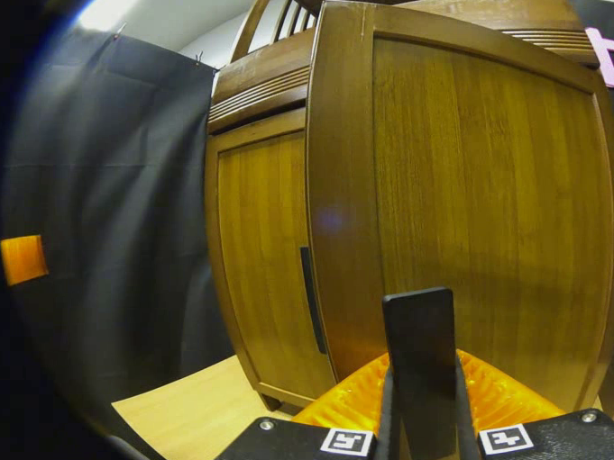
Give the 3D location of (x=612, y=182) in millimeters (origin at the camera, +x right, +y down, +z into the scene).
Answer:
(271, -51, 146)

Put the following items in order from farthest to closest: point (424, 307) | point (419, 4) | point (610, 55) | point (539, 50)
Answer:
point (610, 55) → point (419, 4) → point (539, 50) → point (424, 307)

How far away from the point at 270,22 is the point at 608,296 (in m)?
1.66

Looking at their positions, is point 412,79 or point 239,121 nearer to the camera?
point 412,79

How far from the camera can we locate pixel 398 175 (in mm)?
157

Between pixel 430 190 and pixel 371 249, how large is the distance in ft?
0.18

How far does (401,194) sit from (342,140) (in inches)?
1.95

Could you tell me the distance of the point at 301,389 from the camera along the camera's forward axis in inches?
17.02

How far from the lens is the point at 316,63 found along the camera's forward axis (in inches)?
5.57

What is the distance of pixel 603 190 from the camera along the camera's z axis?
151 millimetres

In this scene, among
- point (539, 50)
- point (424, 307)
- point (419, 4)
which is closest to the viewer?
point (424, 307)

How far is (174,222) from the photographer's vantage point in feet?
3.67

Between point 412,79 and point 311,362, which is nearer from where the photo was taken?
point 412,79

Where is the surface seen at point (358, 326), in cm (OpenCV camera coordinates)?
(2.6, 6.2, 15.4)

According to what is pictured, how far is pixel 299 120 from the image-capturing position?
1.164 ft

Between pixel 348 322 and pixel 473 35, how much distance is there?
0.798ft

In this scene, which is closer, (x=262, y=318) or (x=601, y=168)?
(x=601, y=168)

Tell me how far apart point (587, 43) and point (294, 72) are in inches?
15.18

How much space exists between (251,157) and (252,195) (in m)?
0.06

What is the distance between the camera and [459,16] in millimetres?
222

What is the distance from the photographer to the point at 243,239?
0.42 m

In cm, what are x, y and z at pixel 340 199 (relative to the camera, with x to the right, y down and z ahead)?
(1.7, -1.8, 15.1)

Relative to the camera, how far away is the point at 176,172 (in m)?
1.13
